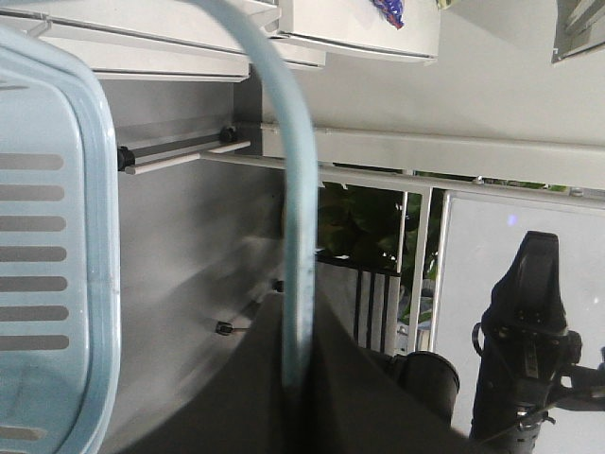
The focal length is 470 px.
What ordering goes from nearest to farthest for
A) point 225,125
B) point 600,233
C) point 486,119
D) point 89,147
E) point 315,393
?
point 315,393 → point 89,147 → point 600,233 → point 486,119 → point 225,125

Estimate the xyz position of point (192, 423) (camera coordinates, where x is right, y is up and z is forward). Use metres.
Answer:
(-0.013, -0.030, 0.063)

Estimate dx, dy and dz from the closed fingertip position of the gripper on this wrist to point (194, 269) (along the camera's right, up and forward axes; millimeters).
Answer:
(-325, -184, 1428)

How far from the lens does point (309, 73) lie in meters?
1.527

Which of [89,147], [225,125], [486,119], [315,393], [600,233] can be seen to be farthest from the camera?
[225,125]

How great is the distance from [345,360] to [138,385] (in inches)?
57.70

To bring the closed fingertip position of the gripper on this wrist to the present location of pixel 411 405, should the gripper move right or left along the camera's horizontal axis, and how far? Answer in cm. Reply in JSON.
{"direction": "right", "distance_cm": 1.8}

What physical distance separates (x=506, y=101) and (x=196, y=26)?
0.908m

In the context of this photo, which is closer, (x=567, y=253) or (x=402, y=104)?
(x=567, y=253)

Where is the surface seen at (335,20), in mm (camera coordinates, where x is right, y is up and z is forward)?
(53, 226, 569)

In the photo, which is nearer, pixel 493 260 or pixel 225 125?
pixel 493 260

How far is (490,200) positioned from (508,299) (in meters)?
0.792

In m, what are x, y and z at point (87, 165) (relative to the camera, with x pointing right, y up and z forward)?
(-0.112, 0.021, 0.255)

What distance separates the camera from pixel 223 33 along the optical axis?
2.992 feet

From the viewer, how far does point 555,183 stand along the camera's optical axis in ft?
4.233

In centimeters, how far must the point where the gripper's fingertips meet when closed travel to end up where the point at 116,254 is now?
19.8

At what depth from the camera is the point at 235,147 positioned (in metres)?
1.548

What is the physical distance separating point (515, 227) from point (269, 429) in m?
1.170

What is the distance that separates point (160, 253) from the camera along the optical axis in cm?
138.7

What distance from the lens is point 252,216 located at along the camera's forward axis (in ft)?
6.072

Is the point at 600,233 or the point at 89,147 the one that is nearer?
the point at 89,147

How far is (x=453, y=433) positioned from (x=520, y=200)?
113.2 centimetres

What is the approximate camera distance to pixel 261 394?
0.235 feet

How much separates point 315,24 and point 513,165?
1.009m

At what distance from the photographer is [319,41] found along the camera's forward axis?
0.533 meters

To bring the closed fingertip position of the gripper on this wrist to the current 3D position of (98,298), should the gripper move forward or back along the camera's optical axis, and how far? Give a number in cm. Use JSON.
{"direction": "forward", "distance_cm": 16.1}

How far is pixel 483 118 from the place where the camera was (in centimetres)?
133.2
